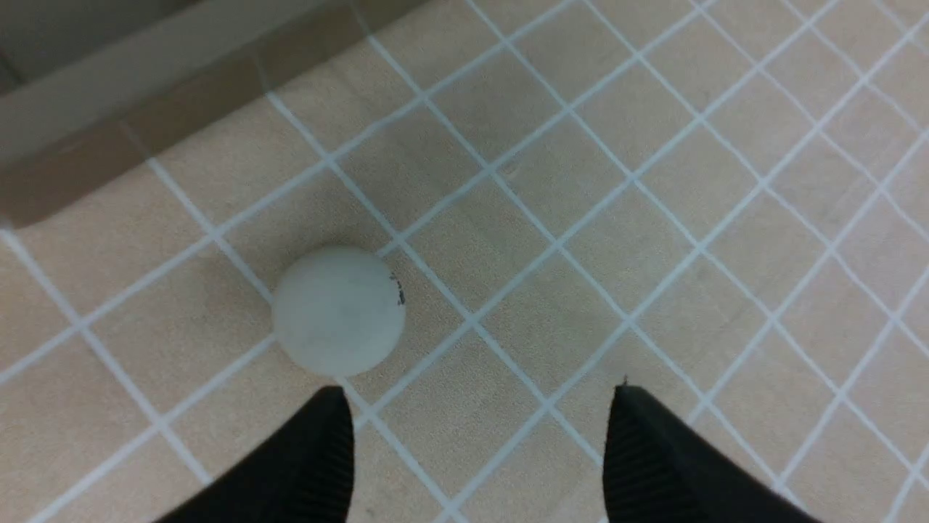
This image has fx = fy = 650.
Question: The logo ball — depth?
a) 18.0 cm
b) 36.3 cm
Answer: a

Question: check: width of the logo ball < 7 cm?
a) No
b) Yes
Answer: b

